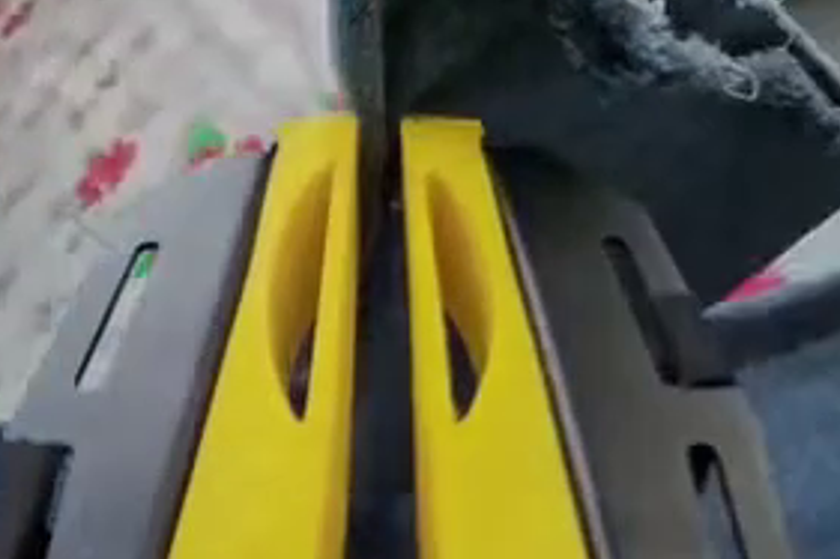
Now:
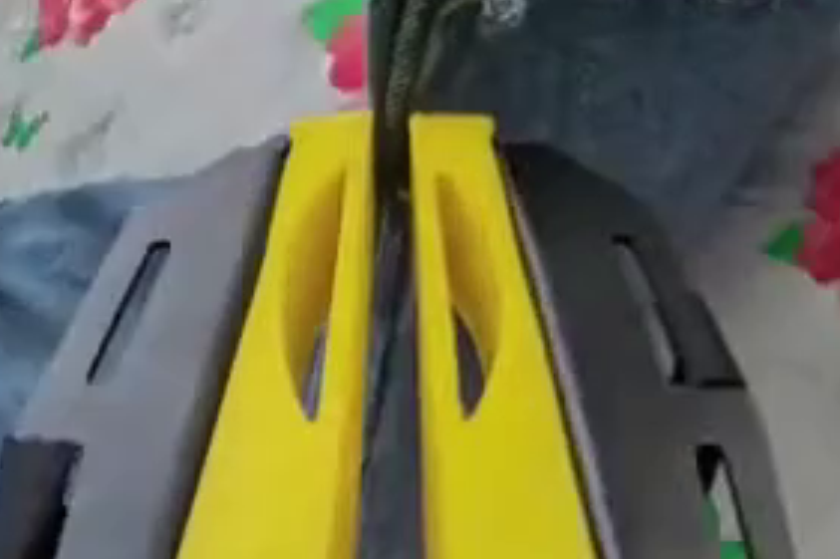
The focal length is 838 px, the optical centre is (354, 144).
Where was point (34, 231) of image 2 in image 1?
hidden
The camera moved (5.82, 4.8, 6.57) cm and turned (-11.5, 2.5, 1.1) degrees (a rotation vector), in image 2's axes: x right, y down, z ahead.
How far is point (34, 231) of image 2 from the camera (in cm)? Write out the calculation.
Match in image 1: hidden, so can't triangulate
Estimated depth ≈ 57.0 cm
